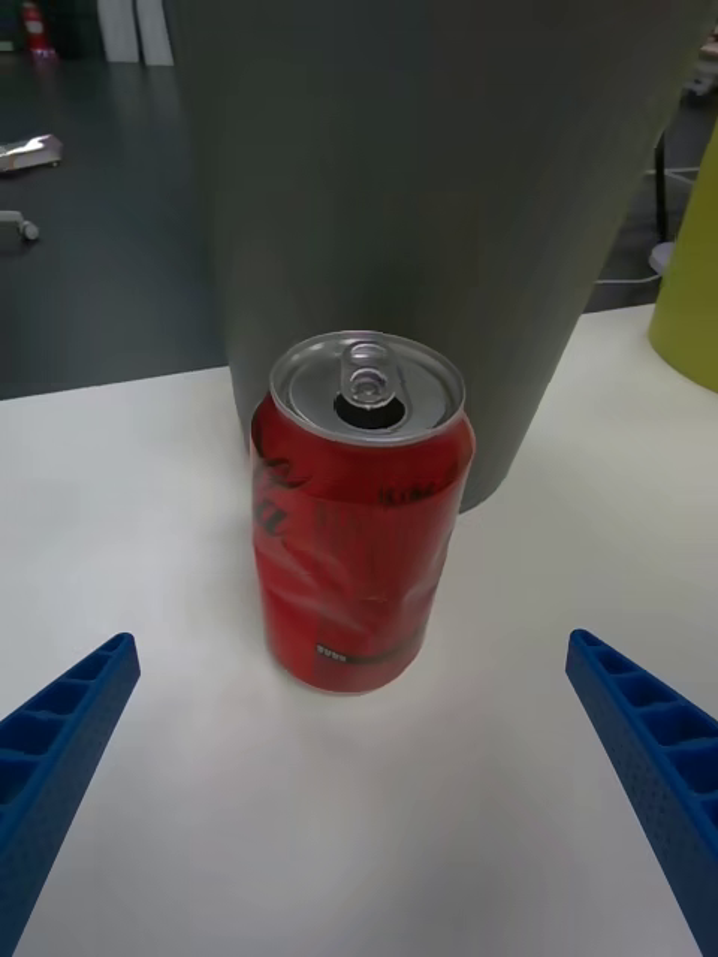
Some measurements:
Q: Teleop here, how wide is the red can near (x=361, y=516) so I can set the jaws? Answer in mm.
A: Maybe 61 mm.
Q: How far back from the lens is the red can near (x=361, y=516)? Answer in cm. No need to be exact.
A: Depth: 15 cm.
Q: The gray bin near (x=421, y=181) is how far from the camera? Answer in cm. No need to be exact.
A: Its depth is about 17 cm.
